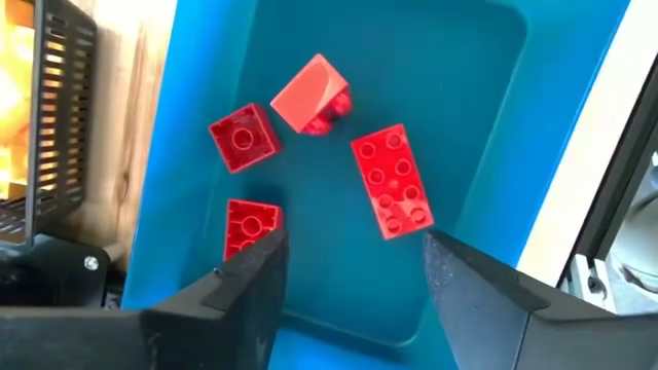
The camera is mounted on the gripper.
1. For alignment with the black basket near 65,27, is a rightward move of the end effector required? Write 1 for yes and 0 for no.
0
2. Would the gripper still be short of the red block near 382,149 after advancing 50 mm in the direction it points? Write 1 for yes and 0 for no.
1
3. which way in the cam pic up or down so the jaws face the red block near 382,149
up
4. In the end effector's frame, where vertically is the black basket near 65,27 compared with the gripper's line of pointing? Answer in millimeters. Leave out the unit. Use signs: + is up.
78
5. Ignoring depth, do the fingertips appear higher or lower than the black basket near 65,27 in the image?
lower
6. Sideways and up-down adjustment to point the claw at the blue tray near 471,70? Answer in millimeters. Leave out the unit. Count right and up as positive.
[76, 54]
